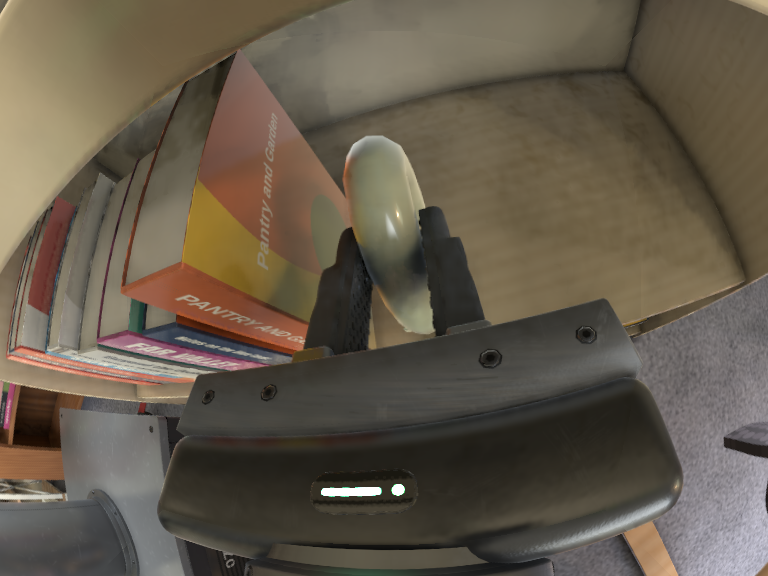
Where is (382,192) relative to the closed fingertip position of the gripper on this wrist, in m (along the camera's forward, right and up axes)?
(-0.037, -0.006, 0.009)

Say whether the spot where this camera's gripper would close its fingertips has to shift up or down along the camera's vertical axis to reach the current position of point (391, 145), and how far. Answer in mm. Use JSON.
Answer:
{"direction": "up", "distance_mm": 34}

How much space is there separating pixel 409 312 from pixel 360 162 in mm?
68

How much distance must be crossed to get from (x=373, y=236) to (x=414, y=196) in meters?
0.076

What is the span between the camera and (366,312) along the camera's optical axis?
12.6 cm

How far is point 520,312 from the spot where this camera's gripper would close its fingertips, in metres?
0.156

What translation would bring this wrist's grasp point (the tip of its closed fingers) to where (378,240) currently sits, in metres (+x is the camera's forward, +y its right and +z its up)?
(-0.033, -0.007, -0.008)

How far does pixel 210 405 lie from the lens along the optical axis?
0.073 metres

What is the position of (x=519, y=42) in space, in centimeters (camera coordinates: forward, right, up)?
(28.2, 15.7, 28.5)

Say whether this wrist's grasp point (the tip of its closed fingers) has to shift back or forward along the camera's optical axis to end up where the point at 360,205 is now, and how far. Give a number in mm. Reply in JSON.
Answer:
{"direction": "back", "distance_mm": 35}

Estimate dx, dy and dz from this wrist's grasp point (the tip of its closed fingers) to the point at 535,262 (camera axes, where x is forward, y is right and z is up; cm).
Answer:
(11.2, 12.7, -0.3)

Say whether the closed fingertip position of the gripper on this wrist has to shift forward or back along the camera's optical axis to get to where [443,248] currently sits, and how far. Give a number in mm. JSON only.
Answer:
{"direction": "back", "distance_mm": 39}

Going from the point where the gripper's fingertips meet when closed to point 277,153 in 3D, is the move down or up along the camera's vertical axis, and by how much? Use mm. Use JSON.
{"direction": "up", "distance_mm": 50}

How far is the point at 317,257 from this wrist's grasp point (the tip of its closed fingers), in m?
0.063

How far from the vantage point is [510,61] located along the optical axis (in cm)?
31.0

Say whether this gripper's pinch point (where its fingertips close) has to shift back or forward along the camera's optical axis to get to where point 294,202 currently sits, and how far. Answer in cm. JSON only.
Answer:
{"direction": "forward", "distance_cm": 2.5}

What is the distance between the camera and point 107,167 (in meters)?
0.344

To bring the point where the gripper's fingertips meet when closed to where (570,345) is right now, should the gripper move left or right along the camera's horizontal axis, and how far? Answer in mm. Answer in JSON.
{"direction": "right", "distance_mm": 32}

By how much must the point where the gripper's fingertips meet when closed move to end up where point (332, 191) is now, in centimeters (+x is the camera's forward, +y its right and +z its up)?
(10.0, -4.6, 5.2)

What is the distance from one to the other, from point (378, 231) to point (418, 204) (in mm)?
87
